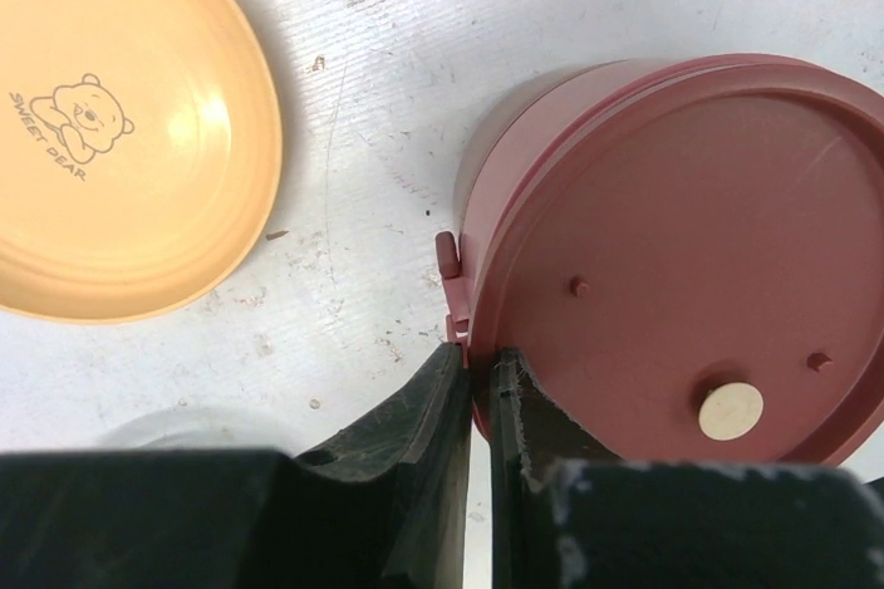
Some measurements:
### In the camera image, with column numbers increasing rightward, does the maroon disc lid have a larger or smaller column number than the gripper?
larger

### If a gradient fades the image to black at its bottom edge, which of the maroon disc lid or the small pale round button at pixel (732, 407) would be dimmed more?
the small pale round button

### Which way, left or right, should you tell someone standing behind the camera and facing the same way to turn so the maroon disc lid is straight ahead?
right

